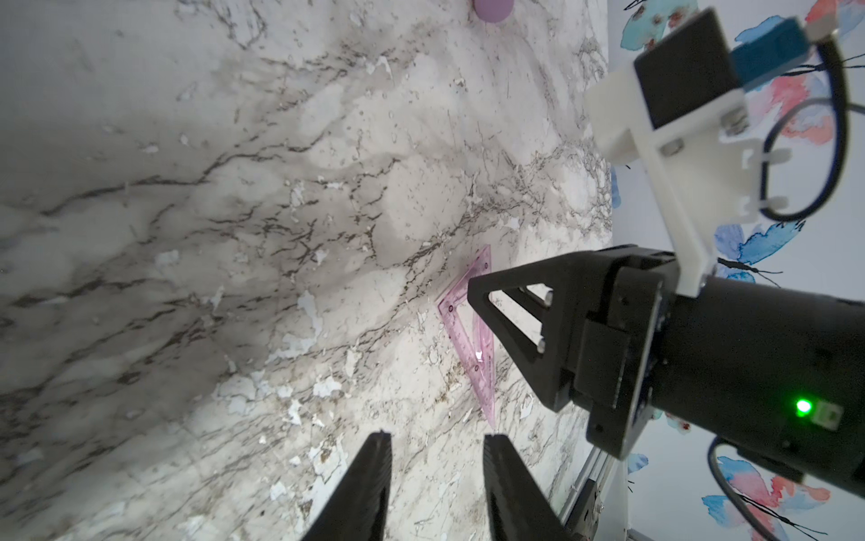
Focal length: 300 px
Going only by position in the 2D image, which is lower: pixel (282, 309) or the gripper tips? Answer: The gripper tips
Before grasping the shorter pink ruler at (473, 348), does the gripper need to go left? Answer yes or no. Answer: No
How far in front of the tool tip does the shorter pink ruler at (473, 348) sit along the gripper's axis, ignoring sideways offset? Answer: Approximately 11.0 cm
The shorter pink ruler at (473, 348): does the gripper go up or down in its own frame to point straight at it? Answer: Down
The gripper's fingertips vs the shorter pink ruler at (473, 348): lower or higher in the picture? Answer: Lower
